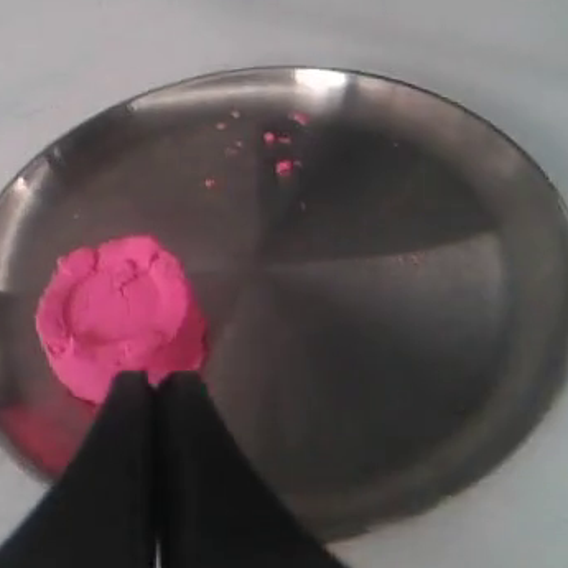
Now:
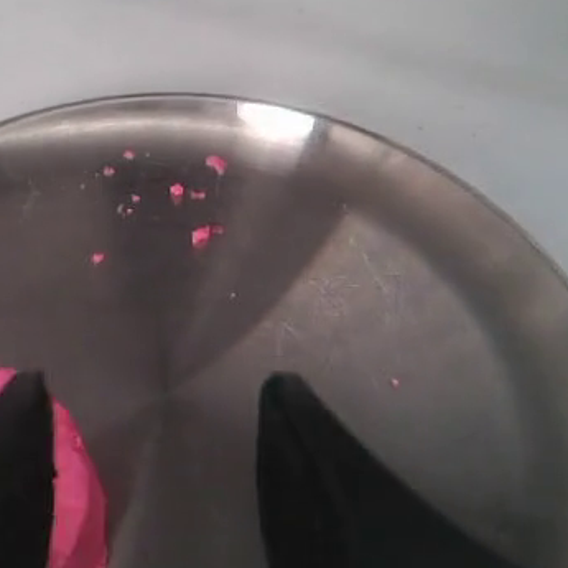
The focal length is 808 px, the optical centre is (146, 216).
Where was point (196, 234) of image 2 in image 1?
[280, 166]
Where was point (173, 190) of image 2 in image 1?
[266, 136]
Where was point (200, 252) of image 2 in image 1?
[282, 177]
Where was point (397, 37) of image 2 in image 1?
[458, 20]
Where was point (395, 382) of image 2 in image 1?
[412, 255]
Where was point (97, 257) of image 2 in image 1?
[209, 182]
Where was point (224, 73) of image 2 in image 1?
[315, 54]
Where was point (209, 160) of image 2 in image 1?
[293, 115]
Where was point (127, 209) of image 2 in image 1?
[232, 150]
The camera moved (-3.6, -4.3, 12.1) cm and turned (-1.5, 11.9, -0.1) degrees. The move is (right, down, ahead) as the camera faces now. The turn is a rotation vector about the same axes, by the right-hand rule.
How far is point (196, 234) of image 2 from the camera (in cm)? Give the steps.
Match in image 1: (280, 166)
Lens distortion: small
With the camera's turn undone = (280, 166) rotated by (1.5, -11.9, 0.1) degrees = (111, 146)
Shift in y = 146 - 234 = -88 px
Pixels from centre = 146 - 216 = -70 px
Depth = (focal length * move down - pixels from centre * move ahead) / shift = (808 * (-4.3) - (-70) * 12.1) / (-88) = (-3474.4 - (-847)) / (-88) = -2627.4 / (-88) = 29.9 cm
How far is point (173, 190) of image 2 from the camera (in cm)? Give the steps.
Match in image 1: (266, 136)
Lens distortion: small
With the camera's turn undone = (266, 136) rotated by (1.5, -11.9, 0.1) degrees = (98, 115)
Shift in x = 98 - 173 = -75 px
Pixels from centre = 98 - 146 = -48 px
Depth = (focal length * move right - pixels from centre * move ahead) / shift = (808 * (-3.6) - (-48) * 12.1) / (-75) = (-2908.8 - (-580.8)) / (-75) = -2328 / (-75) = 31.0 cm
